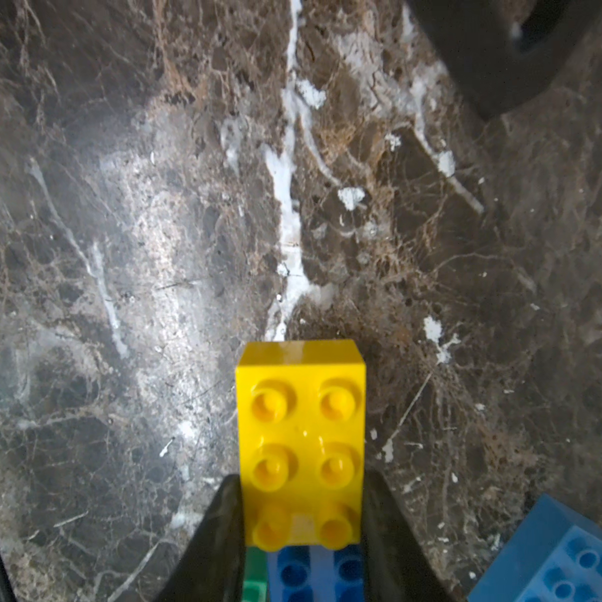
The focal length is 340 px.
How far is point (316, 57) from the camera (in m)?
0.13
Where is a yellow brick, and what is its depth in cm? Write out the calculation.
Location: (301, 381)
Endpoints: (239, 447), (363, 443)
Apparent size = √((363 − 239)² + (447 − 443)²) = 124 px
Real size ≈ 3.1 cm
Distance = focal length × real size ÷ apparent size = 340 × 3.1 ÷ 124 = 8.5 cm
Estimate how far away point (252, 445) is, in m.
0.08
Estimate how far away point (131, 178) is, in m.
0.14
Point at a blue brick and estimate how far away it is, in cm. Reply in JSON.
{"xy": [559, 561], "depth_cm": 14.4}
